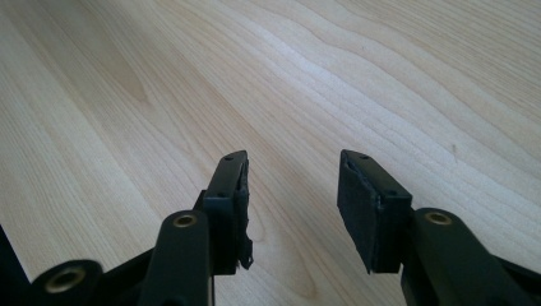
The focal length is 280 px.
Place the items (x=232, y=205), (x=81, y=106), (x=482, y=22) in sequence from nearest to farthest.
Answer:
(x=232, y=205) → (x=482, y=22) → (x=81, y=106)

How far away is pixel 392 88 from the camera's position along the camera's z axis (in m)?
0.158

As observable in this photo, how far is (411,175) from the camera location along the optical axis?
14.3 cm

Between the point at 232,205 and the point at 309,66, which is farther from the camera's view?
the point at 309,66

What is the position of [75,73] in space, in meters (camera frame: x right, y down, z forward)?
(-0.141, -0.059, 0.200)

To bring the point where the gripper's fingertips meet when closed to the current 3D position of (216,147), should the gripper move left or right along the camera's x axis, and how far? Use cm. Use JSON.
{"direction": "left", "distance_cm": 4.0}

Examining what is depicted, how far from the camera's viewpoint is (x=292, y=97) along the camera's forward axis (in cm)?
16.6

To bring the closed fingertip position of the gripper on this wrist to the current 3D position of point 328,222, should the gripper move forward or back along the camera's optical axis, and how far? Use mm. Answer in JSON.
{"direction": "forward", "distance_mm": 30}

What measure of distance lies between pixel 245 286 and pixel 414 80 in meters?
0.145

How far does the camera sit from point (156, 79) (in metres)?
0.186

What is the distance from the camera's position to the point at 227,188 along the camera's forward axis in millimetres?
76

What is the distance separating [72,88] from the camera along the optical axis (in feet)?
0.644

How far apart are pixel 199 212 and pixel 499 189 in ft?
0.475

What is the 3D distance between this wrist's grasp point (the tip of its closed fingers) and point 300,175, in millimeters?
41

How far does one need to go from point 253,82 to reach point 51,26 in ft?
0.587

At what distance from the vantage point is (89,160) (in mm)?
177

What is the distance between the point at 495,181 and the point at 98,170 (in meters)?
0.222

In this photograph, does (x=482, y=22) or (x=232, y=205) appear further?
(x=482, y=22)

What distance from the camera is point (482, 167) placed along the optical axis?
13.8 cm

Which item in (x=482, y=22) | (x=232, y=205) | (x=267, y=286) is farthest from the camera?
(x=482, y=22)

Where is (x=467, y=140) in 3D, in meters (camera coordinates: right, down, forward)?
(0.103, -0.007, 0.143)

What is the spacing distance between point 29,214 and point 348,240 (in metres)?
0.194

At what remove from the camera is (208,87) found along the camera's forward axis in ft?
0.581

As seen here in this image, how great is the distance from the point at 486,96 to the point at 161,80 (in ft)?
0.635

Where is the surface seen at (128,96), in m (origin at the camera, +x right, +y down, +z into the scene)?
(-0.095, -0.039, 0.186)

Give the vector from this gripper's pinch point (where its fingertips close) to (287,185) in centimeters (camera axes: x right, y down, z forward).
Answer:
(0.1, 0.9, 3.9)

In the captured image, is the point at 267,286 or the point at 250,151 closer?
the point at 267,286
